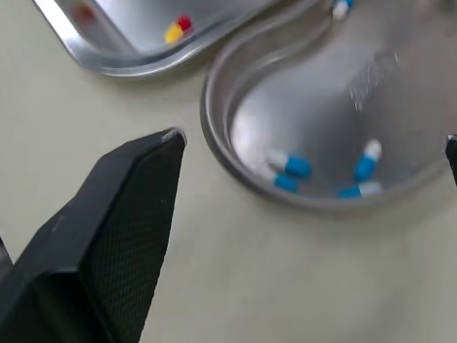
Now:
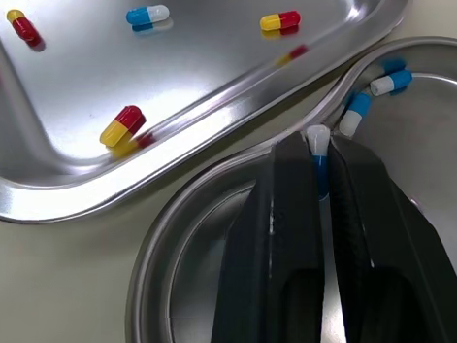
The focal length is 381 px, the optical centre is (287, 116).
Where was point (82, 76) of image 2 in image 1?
[146, 6]
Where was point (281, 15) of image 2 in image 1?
out of view
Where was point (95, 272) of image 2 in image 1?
[174, 120]
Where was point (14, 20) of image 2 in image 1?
out of view
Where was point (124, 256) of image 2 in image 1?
[192, 108]
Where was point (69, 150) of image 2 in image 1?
[145, 50]
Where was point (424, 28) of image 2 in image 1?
out of view
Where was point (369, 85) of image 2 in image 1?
out of view
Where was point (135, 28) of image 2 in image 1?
out of view
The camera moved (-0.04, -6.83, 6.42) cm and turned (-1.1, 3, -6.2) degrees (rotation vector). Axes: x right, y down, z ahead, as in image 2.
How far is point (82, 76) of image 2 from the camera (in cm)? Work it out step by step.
Match in image 1: (146, 6)
Lens distortion: small
Corrected for the turn = (146, 6) rotated by (1.1, -3, 6.2) degrees = (136, -20)
Shift in y = -20 - 76 = -96 px
Pixels from centre = -20 - 116 = -136 px
Depth = (focal length · move down - pixels from centre · move ahead) / shift = (381 · (-6.83) - (-136) · 6.42) / (-96) = (-2602.23 - (-873.12)) / (-96) = -1729.11 / (-96) = 18.0 cm
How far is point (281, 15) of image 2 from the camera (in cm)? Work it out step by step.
Match in image 1: out of view, so can't triangulate
Depth ≈ 18.9 cm
